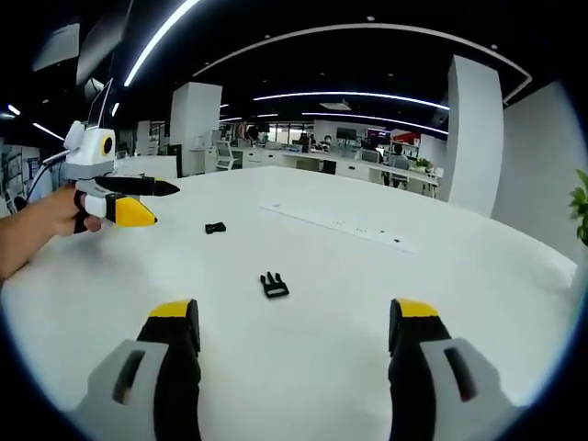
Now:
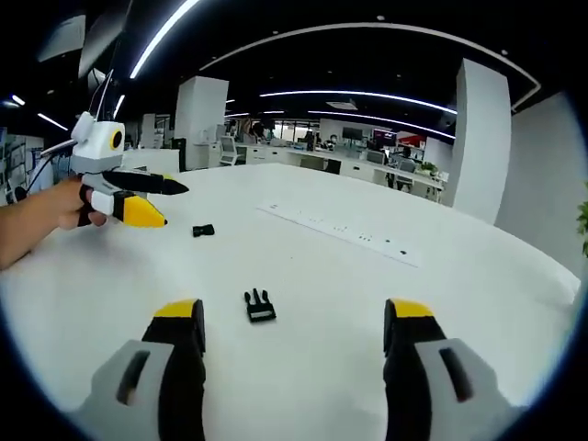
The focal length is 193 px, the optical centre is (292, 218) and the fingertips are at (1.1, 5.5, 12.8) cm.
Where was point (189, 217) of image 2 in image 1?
[193, 218]
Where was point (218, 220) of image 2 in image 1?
[225, 219]
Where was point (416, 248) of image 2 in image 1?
[413, 240]
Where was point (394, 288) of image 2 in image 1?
[393, 281]
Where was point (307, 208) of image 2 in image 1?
[307, 206]
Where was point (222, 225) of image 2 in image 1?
[230, 223]
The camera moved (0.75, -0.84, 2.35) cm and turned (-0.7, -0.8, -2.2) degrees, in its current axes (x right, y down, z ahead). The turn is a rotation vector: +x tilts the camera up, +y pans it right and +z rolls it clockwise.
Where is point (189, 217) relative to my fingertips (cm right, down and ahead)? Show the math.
Same point in image 1: (193, 218)
Lens distortion: too large to triangulate
Depth by eye ≈ 27.2 cm
Right of the camera ≈ -16.2 cm
Down from the camera ≈ -0.2 cm
From the fingertips = (right, down, depth) − fingertips = (-16.2, -0.2, 27.2) − (1.1, 5.5, 12.8) = (-17.3, -5.7, 14.4) cm
Between the fingers? no
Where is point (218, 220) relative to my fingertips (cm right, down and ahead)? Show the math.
Same point in image 1: (225, 219)
Lens distortion: too large to triangulate
Depth by eye ≈ 27.1 cm
Right of the camera ≈ -11.1 cm
Down from the camera ≈ 0.4 cm
From the fingertips = (right, down, depth) − fingertips = (-11.1, 0.4, 27.1) − (1.1, 5.5, 12.8) = (-12.2, -5.1, 14.3) cm
Between the fingers? no
